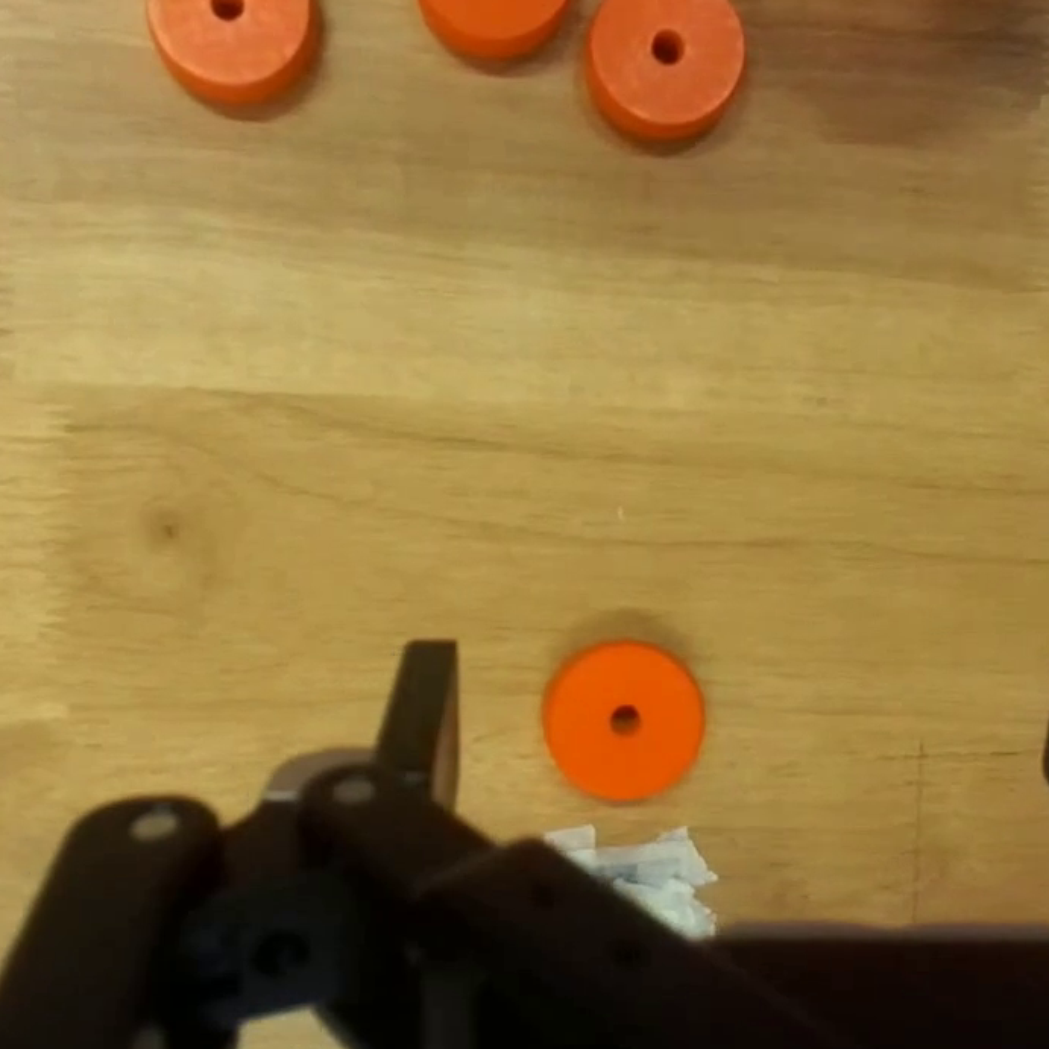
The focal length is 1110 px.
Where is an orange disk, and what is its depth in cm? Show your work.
Pixel: (624, 696)
Edges: (544, 721), (703, 721)
Apparent span = 703 - 544 = 159 px
Actual span ≈ 3.7 cm
Distance from the camera = focal length × actual span / apparent span = 1110 × 3.7 / 159 = 25.8 cm
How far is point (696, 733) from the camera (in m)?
0.256
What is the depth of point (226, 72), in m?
0.242
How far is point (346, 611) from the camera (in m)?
0.257
